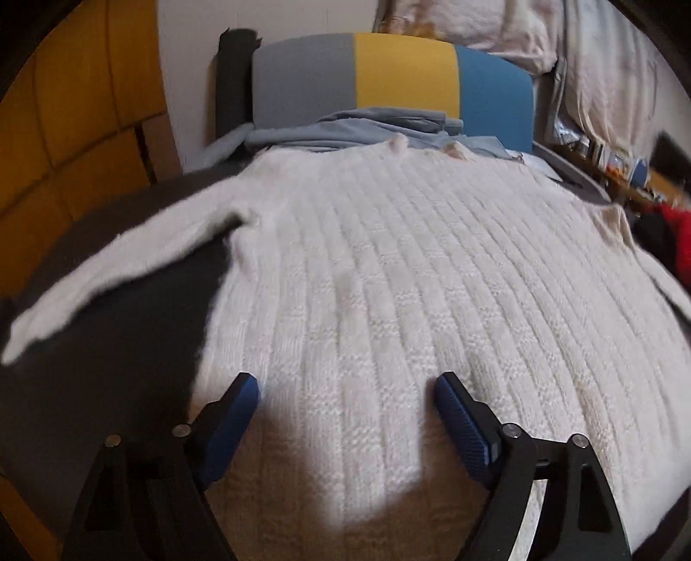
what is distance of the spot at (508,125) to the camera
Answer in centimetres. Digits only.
74
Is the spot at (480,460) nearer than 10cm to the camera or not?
Yes
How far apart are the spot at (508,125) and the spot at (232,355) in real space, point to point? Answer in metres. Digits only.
1.20
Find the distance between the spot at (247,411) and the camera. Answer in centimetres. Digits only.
10
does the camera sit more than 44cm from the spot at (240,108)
Yes
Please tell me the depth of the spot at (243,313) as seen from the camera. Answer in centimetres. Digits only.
15
